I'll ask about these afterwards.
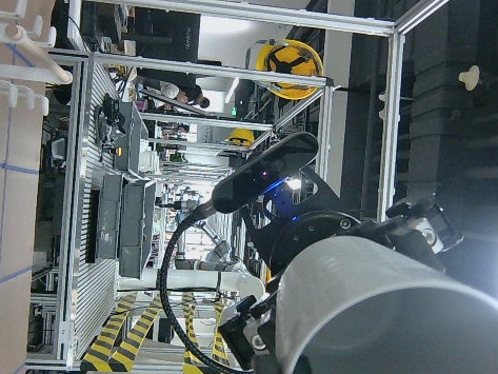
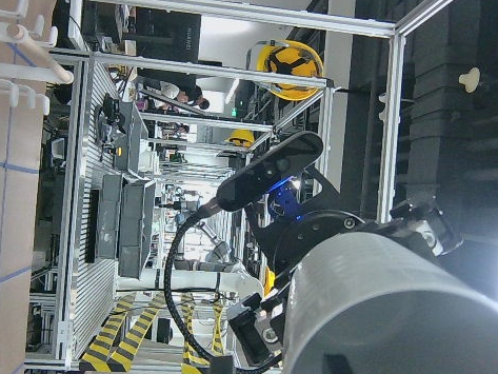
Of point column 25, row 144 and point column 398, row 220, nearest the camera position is point column 398, row 220.
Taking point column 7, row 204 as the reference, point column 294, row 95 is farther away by 104.0 cm.
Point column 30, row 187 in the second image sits 116.8 cm from the camera.
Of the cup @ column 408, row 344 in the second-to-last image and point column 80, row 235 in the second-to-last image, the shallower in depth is the cup @ column 408, row 344 in the second-to-last image.
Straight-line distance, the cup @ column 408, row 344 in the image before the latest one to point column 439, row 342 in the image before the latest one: 2.0 cm.
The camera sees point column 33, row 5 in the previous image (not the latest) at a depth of 111.7 cm.
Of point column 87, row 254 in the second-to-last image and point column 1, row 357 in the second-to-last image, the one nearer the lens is point column 1, row 357 in the second-to-last image.
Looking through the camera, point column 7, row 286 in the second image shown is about 106.0 cm away.
